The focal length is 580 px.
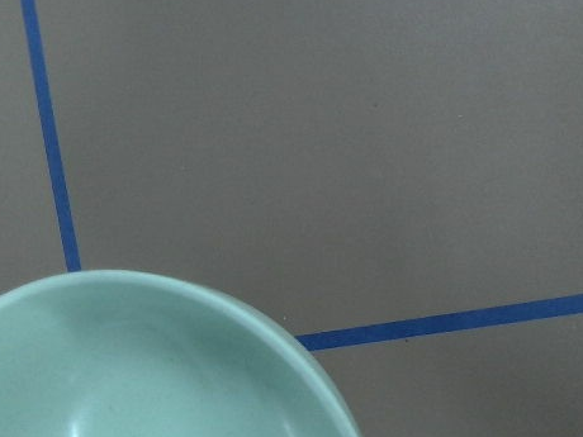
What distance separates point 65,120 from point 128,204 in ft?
0.220

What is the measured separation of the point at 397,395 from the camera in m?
0.319

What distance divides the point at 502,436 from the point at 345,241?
0.434 feet

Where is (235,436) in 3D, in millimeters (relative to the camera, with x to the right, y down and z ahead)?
(-18, 70, 191)

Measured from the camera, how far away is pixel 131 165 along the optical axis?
1.166 feet

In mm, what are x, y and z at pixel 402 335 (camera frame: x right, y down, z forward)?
(60, 63, 317)

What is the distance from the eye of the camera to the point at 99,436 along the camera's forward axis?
19.6cm

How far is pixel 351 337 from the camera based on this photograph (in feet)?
1.062

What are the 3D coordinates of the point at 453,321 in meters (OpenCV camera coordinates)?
(0.087, 0.055, 0.310)

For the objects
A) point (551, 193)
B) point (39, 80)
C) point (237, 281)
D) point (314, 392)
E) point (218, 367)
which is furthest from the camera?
point (39, 80)

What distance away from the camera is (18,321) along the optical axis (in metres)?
0.187

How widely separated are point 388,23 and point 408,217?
0.355ft

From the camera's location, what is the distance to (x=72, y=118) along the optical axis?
1.196ft

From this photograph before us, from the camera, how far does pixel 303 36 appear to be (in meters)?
0.331

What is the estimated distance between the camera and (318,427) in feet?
0.599

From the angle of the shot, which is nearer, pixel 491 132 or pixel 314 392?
pixel 314 392

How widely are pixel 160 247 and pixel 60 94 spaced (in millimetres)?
115

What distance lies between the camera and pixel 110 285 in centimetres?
18.6

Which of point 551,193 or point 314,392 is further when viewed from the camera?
point 551,193

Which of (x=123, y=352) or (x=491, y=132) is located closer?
(x=123, y=352)

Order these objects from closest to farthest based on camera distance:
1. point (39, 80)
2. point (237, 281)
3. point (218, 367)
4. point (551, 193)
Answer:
point (218, 367) → point (551, 193) → point (237, 281) → point (39, 80)

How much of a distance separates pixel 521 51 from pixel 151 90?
21.2 cm

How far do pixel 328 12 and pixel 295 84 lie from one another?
45 millimetres
